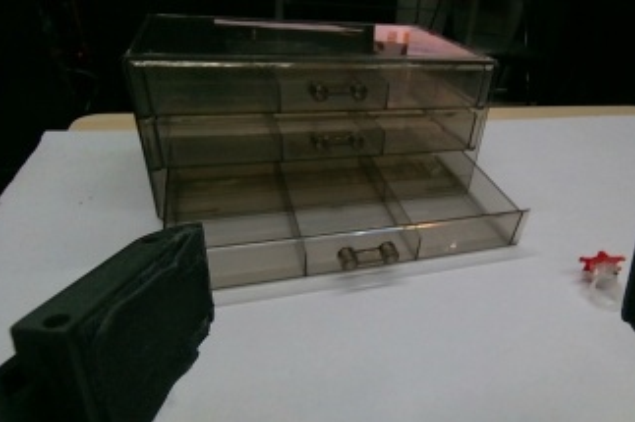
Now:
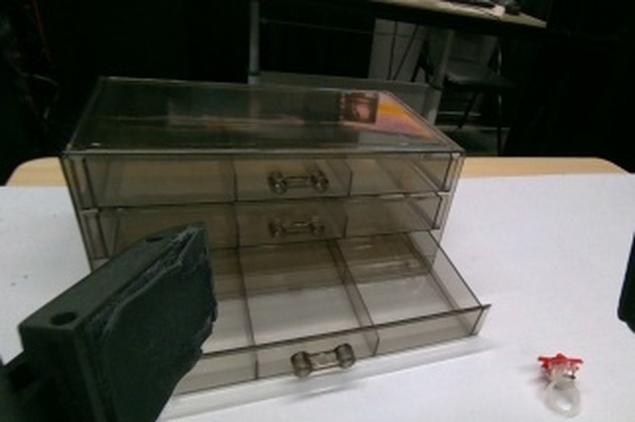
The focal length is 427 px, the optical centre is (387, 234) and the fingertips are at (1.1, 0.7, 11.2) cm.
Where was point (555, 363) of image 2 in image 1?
[597, 262]
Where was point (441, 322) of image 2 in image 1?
[480, 230]
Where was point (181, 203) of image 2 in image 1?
[230, 112]
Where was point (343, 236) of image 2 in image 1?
[380, 153]
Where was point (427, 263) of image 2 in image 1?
[463, 185]
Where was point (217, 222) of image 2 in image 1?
[262, 135]
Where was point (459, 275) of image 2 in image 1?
[494, 185]
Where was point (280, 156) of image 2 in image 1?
[321, 63]
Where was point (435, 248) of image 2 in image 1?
[471, 167]
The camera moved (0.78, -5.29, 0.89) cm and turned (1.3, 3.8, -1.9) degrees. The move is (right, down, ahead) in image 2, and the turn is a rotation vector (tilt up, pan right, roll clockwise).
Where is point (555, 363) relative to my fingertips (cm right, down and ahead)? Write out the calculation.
Match in image 1: (597, 262)
Lens distortion: small
Corrected for the turn = (597, 262) rotated by (-1.3, -3.8, 1.9) degrees = (562, 277)
Disparity in y = 277 - 363 = -86 px
Pixels from centre = 277 - 234 = 43 px
Depth = (focal length × move down - pixels from centre × move ahead) / disparity = (427 × (-5.29) - 43 × 0.89) / (-86) = (-2258.83 - 38.27) / (-86) = -2297.1 / (-86) = 26.7 cm
Right of the camera = (x - centre x) × depth / focal length = (555 - 387) × 26.7 / 427 = 10.5 cm
Down from the camera = (y - centre y) × depth / focal length = (363 - 234) × 26.7 / 427 = 8.1 cm
From the fingertips = (right, down, depth) - fingertips = (10.5, 8.1, 26.7) - (1.1, 0.7, 11.2) = (9.4, 7.4, 15.5) cm
Between the fingers? no
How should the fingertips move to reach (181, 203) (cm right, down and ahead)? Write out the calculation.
Match in image 1: (230, 112)
Lens distortion: small
Corrected for the turn = (230, 112) rotated by (-1.3, -3.8, 1.9) degrees = (202, 114)
Disparity in y = 114 - 203 = -89 px
Pixels from centre = 114 - 234 = -120 px
Depth = (focal length × move down - pixels from centre × move ahead) / disparity = (427 × (-5.29) - (-120) × 0.89) / (-89) = (-2258.83 - (-106.8)) / (-89) = -2152.03 / (-89) = 24.2 cm
Right of the camera = (x - centre x) × depth / focal length = (181 - 387) × 24.2 / 427 = -11.7 cm
Down from the camera = (y - centre y) × depth / focal length = (203 - 234) × 24.2 / 427 = -1.8 cm
From the fingertips = (right, down, depth) - fingertips = (-11.7, -1.8, 24.2) - (1.1, 0.7, 11.2) = (-12.8, -2.5, 13.0) cm
Between the fingers? no
